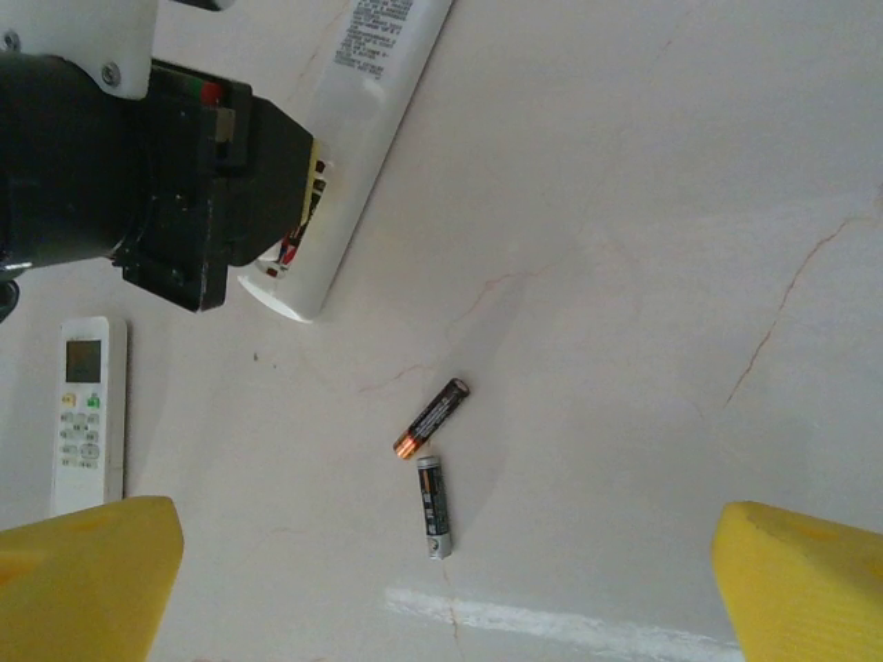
(1) Which side of the battery at 451,396 needs a block so the white remote control can't slide sideways into it, right or left, from the camera's view?
Solution: left
(2) After turning the printed photo 180 degrees, which side of the battery at 451,396 is the white remote control on, left or right?
Solution: right
